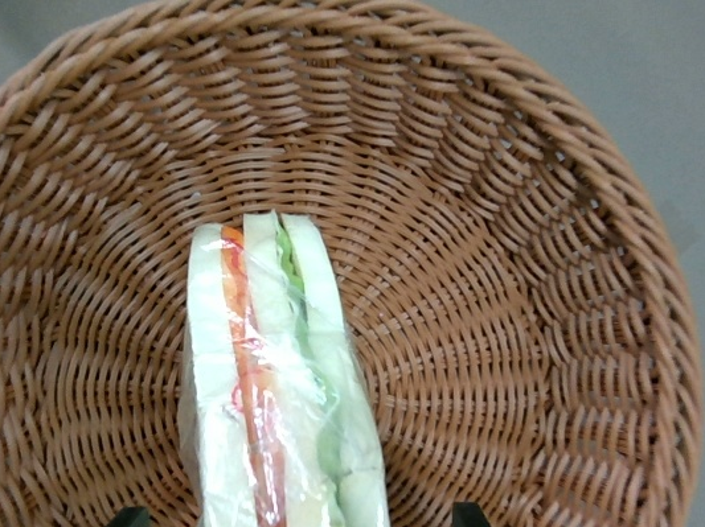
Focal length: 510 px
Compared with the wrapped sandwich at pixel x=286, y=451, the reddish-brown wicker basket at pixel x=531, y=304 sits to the right in the photo.
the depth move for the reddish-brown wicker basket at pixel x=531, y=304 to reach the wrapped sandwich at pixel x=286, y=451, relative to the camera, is closer
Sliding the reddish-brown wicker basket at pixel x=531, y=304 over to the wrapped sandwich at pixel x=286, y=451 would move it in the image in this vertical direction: down.
